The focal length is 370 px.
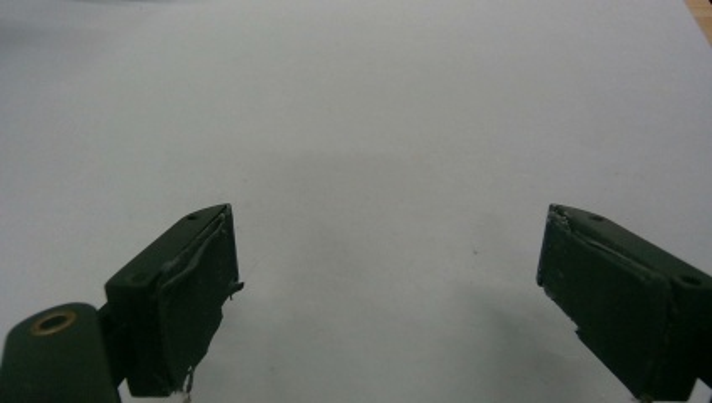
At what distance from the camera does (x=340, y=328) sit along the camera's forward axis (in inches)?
4.61

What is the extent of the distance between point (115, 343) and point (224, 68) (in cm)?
16.8

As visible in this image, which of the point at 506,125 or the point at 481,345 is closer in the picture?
the point at 481,345

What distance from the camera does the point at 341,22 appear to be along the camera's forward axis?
0.724 ft

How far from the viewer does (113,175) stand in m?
0.153

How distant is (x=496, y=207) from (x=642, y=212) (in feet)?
0.186

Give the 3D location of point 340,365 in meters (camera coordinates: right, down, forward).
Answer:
(-0.005, 0.050, 0.111)

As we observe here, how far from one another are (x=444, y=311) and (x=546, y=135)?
3.86 inches

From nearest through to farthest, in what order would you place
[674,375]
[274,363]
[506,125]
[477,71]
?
[674,375] < [274,363] < [506,125] < [477,71]

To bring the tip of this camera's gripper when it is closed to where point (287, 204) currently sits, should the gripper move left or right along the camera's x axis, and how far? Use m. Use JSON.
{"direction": "left", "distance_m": 0.035}

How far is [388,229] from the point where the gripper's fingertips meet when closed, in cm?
2.6

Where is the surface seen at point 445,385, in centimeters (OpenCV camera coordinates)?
(2.7, 5.5, 10.8)

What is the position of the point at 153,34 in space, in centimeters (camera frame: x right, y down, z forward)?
(-12.0, -10.0, 21.6)

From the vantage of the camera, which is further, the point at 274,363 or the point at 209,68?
the point at 209,68

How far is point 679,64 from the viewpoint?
19.1 centimetres

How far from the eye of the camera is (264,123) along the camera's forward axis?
0.559ft

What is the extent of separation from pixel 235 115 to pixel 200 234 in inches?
4.36

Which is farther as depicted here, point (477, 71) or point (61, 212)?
point (477, 71)

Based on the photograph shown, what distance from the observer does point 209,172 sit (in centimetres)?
15.4

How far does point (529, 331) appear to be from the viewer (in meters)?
0.117

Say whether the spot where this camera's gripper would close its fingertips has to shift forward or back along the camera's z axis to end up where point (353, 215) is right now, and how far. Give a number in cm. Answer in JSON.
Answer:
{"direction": "forward", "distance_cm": 2.9}

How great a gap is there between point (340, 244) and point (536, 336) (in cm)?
7.2

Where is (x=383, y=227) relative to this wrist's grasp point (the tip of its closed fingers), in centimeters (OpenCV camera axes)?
(0.2, 0.3, 2.6)

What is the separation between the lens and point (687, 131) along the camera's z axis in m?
0.165

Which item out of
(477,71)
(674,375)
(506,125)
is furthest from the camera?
(477,71)

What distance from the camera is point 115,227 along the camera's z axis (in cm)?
13.8

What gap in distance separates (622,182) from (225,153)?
0.549 feet
